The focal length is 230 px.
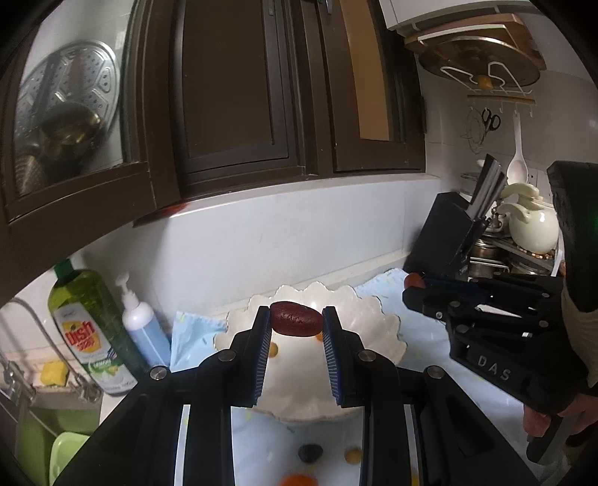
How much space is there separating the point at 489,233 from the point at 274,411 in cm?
62.6

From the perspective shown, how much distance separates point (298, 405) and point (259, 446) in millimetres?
81

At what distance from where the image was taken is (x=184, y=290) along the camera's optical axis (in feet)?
1.225

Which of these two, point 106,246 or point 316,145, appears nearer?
point 106,246

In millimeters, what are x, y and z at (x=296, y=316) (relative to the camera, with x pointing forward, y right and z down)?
(116, 0, 32)

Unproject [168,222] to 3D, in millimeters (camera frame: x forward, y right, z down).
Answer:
(324, -203, -51)

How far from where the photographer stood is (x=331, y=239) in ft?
1.544

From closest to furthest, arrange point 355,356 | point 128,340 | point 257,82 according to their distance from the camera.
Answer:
point 355,356 → point 128,340 → point 257,82

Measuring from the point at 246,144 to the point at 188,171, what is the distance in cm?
14.4

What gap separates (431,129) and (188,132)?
0.672 m

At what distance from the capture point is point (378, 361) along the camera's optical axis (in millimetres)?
71

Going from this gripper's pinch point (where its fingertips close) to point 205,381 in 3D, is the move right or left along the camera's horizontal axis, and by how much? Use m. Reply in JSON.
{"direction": "left", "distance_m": 0.028}

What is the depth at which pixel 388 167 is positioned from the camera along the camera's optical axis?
1.815ft

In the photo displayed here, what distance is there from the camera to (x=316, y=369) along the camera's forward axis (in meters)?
0.329

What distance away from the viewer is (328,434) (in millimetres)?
227

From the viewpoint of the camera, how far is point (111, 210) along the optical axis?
20.3 cm

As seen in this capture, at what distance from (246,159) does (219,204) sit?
0.186m

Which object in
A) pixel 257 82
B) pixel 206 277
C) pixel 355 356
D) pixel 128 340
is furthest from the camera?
pixel 257 82

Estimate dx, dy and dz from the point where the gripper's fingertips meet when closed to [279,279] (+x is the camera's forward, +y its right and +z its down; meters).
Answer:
(0.320, -0.033, 0.016)

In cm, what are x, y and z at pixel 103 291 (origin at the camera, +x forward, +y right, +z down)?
(24.9, -28.7, 5.6)

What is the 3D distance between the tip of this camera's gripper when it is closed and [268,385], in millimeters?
239

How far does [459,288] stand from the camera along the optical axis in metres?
0.136

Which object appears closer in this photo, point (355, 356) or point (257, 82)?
point (355, 356)

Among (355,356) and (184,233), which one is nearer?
(355,356)

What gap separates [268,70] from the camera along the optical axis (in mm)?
414

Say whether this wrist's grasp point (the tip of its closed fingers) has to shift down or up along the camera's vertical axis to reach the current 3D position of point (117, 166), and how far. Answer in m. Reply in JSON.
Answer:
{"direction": "up", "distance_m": 0.144}

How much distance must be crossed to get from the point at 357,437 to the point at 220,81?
2.271ft
